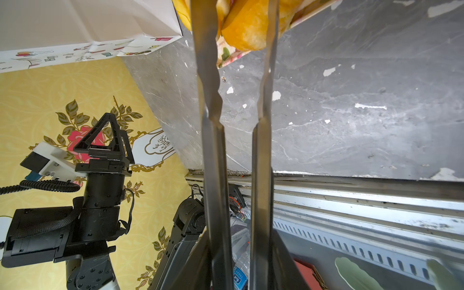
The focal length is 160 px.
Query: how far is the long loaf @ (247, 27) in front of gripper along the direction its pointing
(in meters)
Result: About 0.116 meters.
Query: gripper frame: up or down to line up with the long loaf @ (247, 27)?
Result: Up.
